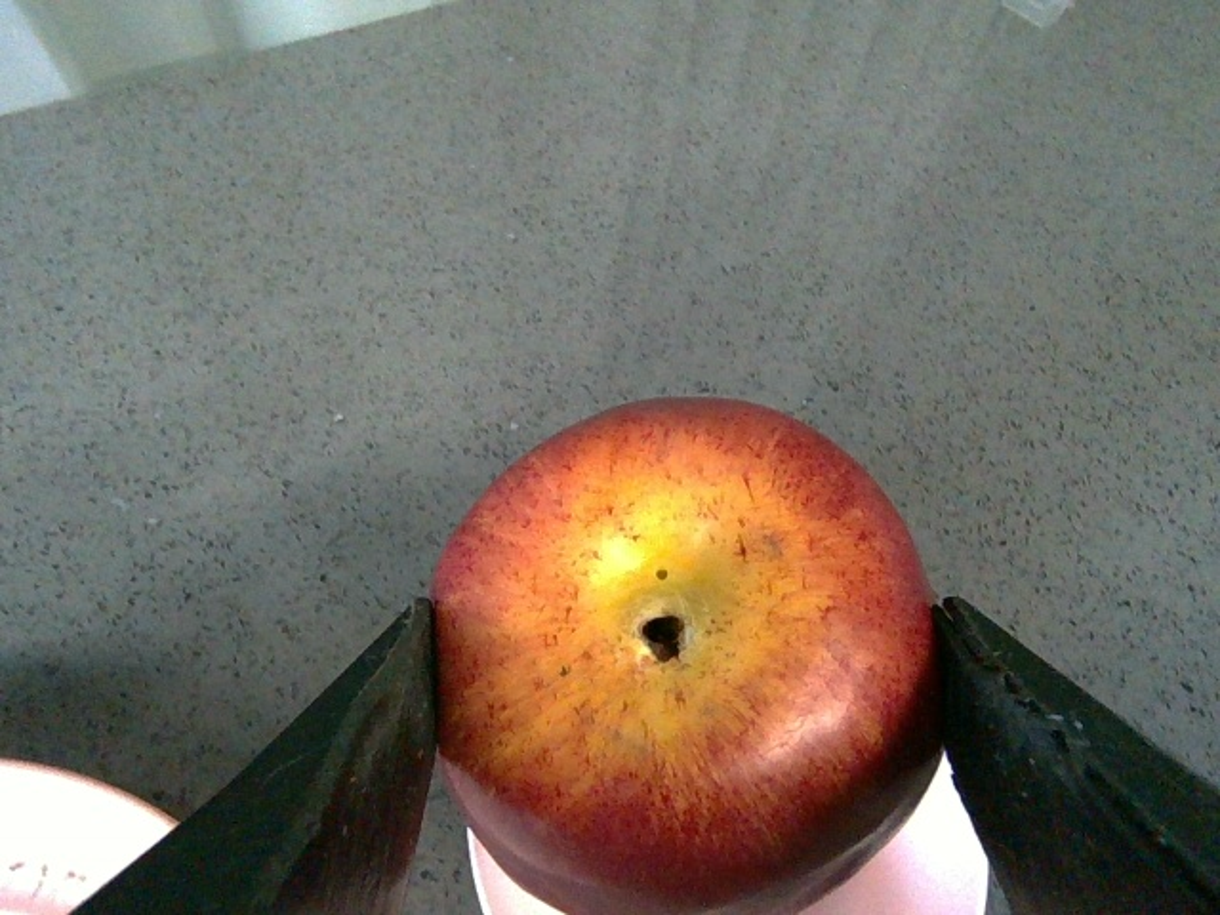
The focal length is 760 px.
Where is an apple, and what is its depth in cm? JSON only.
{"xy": [689, 681], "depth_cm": 8.5}
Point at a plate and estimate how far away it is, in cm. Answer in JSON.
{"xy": [73, 830], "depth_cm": 17.1}
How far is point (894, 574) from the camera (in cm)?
9.3
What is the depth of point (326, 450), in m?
0.249
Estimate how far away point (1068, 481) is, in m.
0.271
